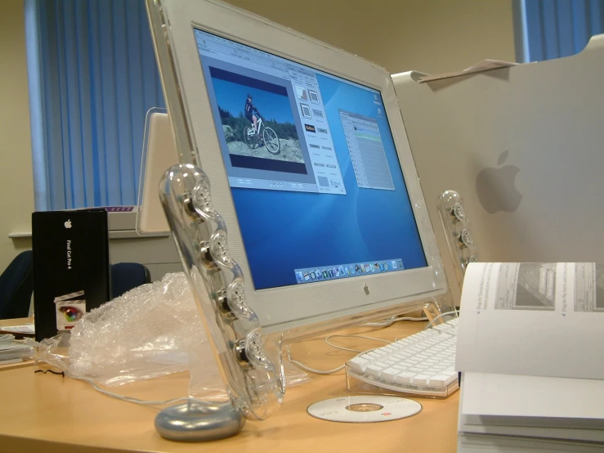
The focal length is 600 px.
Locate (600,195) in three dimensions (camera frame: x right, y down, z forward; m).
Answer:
(0.60, -0.06, 1.20)

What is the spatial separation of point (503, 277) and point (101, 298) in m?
0.83

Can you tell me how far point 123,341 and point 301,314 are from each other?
0.34 metres

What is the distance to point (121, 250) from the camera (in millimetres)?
3033

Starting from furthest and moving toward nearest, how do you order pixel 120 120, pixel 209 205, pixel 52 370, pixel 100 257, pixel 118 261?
pixel 120 120
pixel 118 261
pixel 100 257
pixel 52 370
pixel 209 205

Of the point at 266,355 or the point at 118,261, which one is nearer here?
the point at 266,355

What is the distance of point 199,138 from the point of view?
0.64 meters

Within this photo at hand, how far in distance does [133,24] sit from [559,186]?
3.14 m

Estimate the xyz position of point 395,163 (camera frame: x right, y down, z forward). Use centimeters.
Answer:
(17, -11, 106)

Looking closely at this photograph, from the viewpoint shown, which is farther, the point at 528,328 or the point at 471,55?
the point at 471,55

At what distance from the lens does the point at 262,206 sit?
0.71 meters

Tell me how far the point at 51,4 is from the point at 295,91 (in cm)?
353

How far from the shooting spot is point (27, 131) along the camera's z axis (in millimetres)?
3771

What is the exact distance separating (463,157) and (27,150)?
323 centimetres

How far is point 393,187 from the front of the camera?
1031 mm

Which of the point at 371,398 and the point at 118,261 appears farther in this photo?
the point at 118,261

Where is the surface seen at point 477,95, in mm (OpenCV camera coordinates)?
(387, -289, 1314)

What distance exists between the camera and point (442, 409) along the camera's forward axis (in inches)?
24.0

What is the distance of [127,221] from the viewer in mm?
3117

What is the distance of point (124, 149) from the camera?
3650 millimetres

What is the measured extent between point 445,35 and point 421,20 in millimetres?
174

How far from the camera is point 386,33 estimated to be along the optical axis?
348 cm

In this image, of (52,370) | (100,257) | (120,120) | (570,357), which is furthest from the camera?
(120,120)
